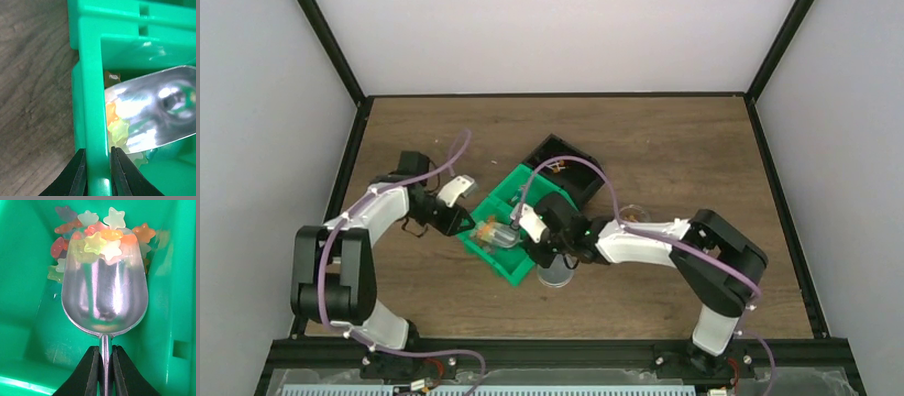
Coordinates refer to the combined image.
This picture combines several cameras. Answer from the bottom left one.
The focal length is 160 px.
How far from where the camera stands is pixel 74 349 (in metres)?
0.140

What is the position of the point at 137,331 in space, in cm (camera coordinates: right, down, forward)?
(3.4, 2.9, 13.7)

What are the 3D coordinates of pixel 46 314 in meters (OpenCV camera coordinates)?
(-0.049, 0.015, 0.153)

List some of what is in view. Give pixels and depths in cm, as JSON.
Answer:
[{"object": "silver scoop", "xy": [105, 294], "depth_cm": 11.2}, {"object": "green bin", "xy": [9, 281], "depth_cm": 11.3}, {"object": "candies", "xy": [95, 237], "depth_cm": 13.3}]

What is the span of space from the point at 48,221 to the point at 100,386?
14.3cm

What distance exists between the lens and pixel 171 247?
82 millimetres

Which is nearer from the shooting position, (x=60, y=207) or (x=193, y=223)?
(x=193, y=223)

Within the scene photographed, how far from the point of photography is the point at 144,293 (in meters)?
0.105

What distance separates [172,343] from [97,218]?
0.378 feet

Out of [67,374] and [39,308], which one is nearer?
[67,374]

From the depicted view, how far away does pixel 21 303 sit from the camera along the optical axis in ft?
0.421

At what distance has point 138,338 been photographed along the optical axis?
0.441 ft

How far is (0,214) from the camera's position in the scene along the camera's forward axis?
10.0 cm

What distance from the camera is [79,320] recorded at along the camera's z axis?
0.099m

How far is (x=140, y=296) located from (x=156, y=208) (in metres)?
0.072

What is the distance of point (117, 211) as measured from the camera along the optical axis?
130 millimetres

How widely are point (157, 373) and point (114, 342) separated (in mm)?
69
